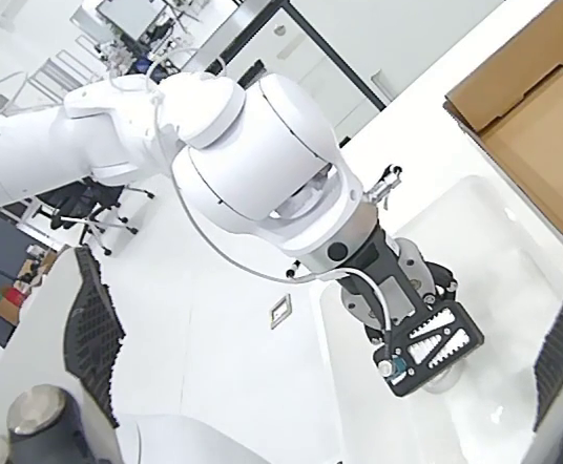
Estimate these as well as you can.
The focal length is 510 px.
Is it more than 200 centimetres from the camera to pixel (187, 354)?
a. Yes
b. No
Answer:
a.
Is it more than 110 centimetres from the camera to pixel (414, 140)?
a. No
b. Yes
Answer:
a.
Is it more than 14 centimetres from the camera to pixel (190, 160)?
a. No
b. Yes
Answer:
b.
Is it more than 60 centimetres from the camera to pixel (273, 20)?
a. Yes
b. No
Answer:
a.
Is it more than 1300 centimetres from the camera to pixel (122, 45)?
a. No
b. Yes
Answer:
a.
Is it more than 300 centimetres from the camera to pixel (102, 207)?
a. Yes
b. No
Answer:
a.
